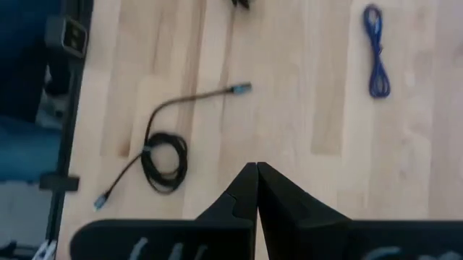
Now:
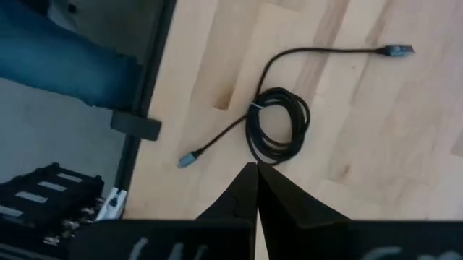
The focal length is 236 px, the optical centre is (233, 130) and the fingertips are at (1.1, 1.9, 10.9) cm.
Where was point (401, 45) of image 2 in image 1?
[243, 84]
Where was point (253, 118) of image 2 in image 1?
[146, 156]
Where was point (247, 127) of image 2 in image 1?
[141, 165]
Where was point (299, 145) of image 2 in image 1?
[183, 170]
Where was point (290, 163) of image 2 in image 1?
[184, 187]
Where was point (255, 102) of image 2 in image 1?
[145, 145]
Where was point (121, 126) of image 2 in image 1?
[48, 185]
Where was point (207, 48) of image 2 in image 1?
[107, 114]
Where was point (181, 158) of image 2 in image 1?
[96, 201]
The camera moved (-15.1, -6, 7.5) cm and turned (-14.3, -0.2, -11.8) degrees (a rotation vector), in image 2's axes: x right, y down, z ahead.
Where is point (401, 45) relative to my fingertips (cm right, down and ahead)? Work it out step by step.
In image 1: (243, 84)
Lens distortion: small
Corrected for the turn = (243, 84) rotated by (14.3, 0.2, 11.8) degrees = (261, 22)
Parallax in x = 261 − 401 = -140 px
Pixels from centre = 261 − 233 = 28 px
Depth = (focal length × move right − pixels from centre × move ahead) ÷ parallax = (236 × (-15.1) − 28 × 7.5) ÷ (-140) = (-3563.6 − 210) ÷ (-140) = -3773.6 ÷ (-140) = 27.0 cm
Right of the camera ≈ 19.6 cm
Down from the camera ≈ -9.8 cm
Offset = (right, down, depth) − fingertips = (19.6, -9.8, 27.0) − (1.1, 1.9, 10.9) = (18.5, -11.7, 16.1) cm
If I closed now, would that point be between the fingertips? no
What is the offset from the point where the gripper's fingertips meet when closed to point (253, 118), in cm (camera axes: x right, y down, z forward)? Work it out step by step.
In image 1: (146, 156)
Lens distortion: small
Corrected for the turn = (146, 156) rotated by (14.3, 0.2, 11.8) degrees = (148, 79)
Parallax in x = 148 − 253 = -105 px
Pixels from centre = 148 − 233 = -85 px
Depth = (focal length × move right − pixels from centre × move ahead) ÷ parallax = (236 × (-15.1) − (-85) × 7.5) ÷ (-105) = (-3563.6 − (-637.5)) ÷ (-105) = -2926.1 ÷ (-105) = 27.9 cm
Right of the camera = (x − centre x) × depth ÷ focal length = (253 − 233) × 27.9 ÷ 236 = 2.4 cm
Down from the camera = (y − centre y) × depth ÷ focal length = (118 − 130) × 27.9 ÷ 236 = -1.4 cm
Offset = (right, down, depth) − fingertips = (2.4, -1.4, 27.9) − (1.1, 1.9, 10.9) = (1.3, -3.3, 17.0) cm
If I closed now, would that point be between the fingertips? no
